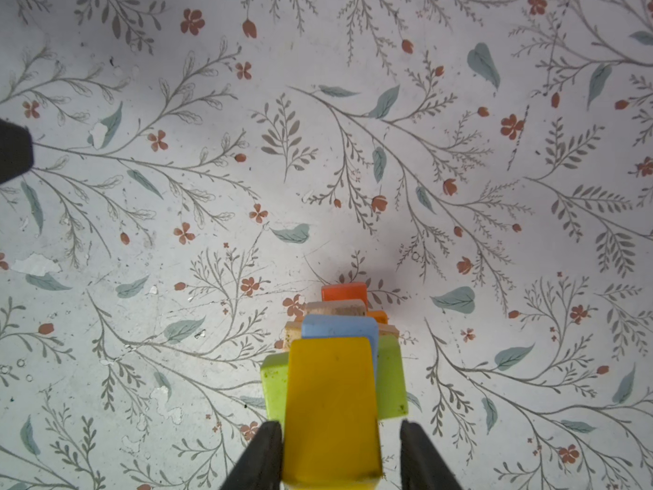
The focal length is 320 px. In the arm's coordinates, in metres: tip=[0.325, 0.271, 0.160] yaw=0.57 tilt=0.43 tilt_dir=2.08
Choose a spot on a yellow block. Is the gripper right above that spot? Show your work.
Yellow block: pixel (333, 449)
Where the gripper would land: (337, 441)
Error right in the image ~ -0.001 m
Error up in the image ~ 0.000 m
Image right, in the arm's axes = (cos(yaw), sin(yaw)) = (cos(0.57), sin(0.57)) = (0.842, 0.540)
Image up, in the arm's axes = (-sin(yaw), cos(yaw)) = (-0.540, 0.842)
Move = error right * image right + error up * image up = -0.001 * (0.842, 0.540) + 0.000 * (-0.540, 0.842) = (-0.001, -0.001) m
Goal = tip + move = (0.325, 0.271) + (-0.001, -0.001) = (0.324, 0.270) m
Distance to move = sqrt((-0.001)**2 + (-0.001)**2) = 0.001 m
Lined up (within 0.02 m)? 0.001 < 0.02, so yes
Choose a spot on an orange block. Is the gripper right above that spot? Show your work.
Orange block: pixel (358, 288)
Where the gripper would land: (337, 441)
Error right in the image ~ 0.017 m
Error up in the image ~ 0.030 m
Image right, in the arm's axes = (cos(yaw), sin(yaw)) = (cos(0.57), sin(0.57)) = (0.842, 0.540)
Image up, in the arm's axes = (-sin(yaw), cos(yaw)) = (-0.540, 0.842)
Move = error right * image right + error up * image up = 0.017 * (0.842, 0.540) + 0.030 * (-0.540, 0.842) = (-0.002, 0.034) m
Goal = tip + move = (0.325, 0.271) + (-0.002, 0.034) = (0.323, 0.305) m
Distance to move = sqrt((-0.002)**2 + 0.034**2) = 0.034 m
Lined up (within 0.02 m)? 0.034 >= 0.02, so no
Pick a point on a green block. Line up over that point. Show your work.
Green block: pixel (389, 379)
Where the gripper would land: (337, 441)
Error right in the image ~ 0.024 m
Error up in the image ~ 0.002 m
Image right, in the arm's axes = (cos(yaw), sin(yaw)) = (cos(0.57), sin(0.57)) = (0.842, 0.540)
Image up, in the arm's axes = (-sin(yaw), cos(yaw)) = (-0.540, 0.842)
Move = error right * image right + error up * image up = 0.024 * (0.842, 0.540) + 0.002 * (-0.540, 0.842) = (0.019, 0.015) m
Goal = tip + move = (0.325, 0.271) + (0.019, 0.015) = (0.344, 0.286) m
Distance to move = sqrt(0.019**2 + 0.015**2) = 0.024 m
Lined up before moving (within 0.02 m)? 0.024 >= 0.02, so no
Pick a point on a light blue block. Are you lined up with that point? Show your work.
Light blue block: pixel (320, 326)
Where the gripper would land: (337, 441)
Error right in the image ~ -0.005 m
Error up in the image ~ 0.027 m
Image right, in the arm's axes = (cos(yaw), sin(yaw)) = (cos(0.57), sin(0.57)) = (0.842, 0.540)
Image up, in the arm's axes = (-sin(yaw), cos(yaw)) = (-0.540, 0.842)
Move = error right * image right + error up * image up = -0.005 * (0.842, 0.540) + 0.027 * (-0.540, 0.842) = (-0.019, 0.020) m
Goal = tip + move = (0.325, 0.271) + (-0.019, 0.020) = (0.306, 0.291) m
Distance to move = sqrt((-0.019)**2 + 0.020**2) = 0.028 m
Lined up (within 0.02 m)? 0.028 >= 0.02, so no
